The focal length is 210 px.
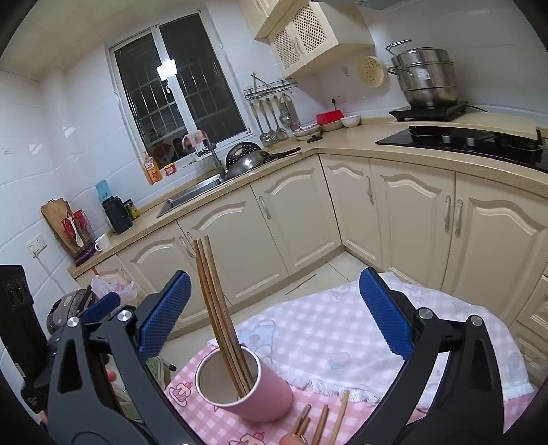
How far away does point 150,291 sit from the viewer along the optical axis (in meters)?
1.037

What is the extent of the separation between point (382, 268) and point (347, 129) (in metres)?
1.002

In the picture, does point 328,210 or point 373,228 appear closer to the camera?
point 373,228

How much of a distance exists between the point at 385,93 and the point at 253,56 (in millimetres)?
1065

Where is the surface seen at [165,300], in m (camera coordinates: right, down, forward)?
(-0.050, 0.041, 0.081)

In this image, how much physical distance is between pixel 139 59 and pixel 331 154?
5.641 feet

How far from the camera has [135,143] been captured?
4.278ft

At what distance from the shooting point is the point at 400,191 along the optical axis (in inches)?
28.47

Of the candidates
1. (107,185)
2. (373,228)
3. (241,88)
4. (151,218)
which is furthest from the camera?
(241,88)

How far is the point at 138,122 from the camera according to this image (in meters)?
1.309

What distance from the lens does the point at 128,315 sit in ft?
0.205

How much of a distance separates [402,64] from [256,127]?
4.012 feet

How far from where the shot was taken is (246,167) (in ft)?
3.980

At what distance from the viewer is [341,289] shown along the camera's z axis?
351mm

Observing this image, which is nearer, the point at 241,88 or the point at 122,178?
the point at 122,178

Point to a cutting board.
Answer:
(57, 212)

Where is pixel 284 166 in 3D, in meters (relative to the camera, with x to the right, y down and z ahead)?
(0.045, -0.239, 1.135)

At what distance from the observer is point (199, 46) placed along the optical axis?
1.279 m
